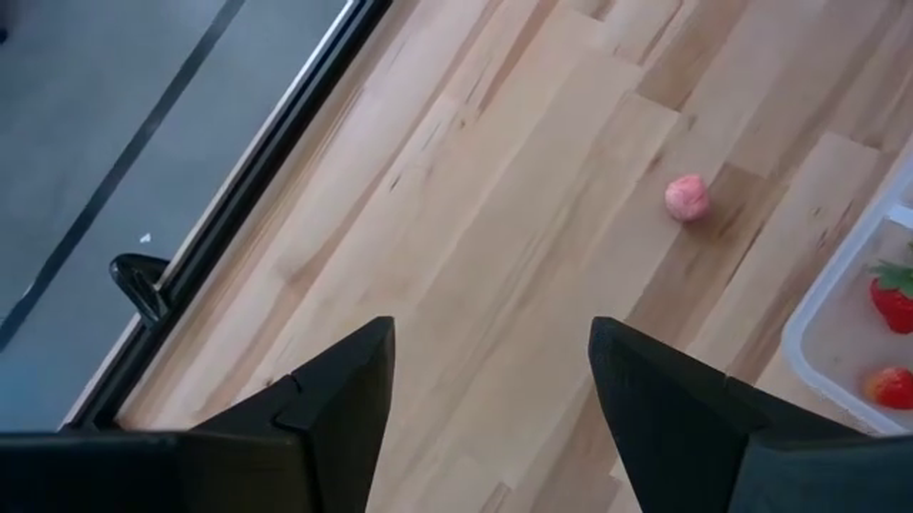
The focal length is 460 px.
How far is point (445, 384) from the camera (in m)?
0.35
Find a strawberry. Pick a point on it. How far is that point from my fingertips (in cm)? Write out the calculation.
Where the fingertips would meet: at (502, 341), depth ≈ 11.0 cm
Strawberry: at (889, 384), depth ≈ 27.0 cm
Forward = object depth - fingertip depth = 27.0 - 11.0 = 16.0 cm
Right of the fingertips ≈ 24.4 cm
Down from the fingertips ≈ 5.4 cm
Distance = √(forward² + right² + down²) = √(16.0² + 24.4² + 5.4²) = 29.7 cm
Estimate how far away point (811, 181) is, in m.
0.31
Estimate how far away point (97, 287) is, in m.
1.55
